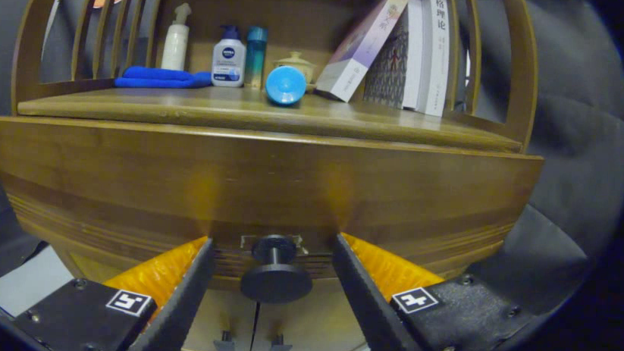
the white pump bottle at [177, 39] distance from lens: 13 in
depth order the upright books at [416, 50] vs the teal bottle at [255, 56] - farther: the teal bottle
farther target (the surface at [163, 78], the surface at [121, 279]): the surface at [163, 78]
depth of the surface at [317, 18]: 16 in
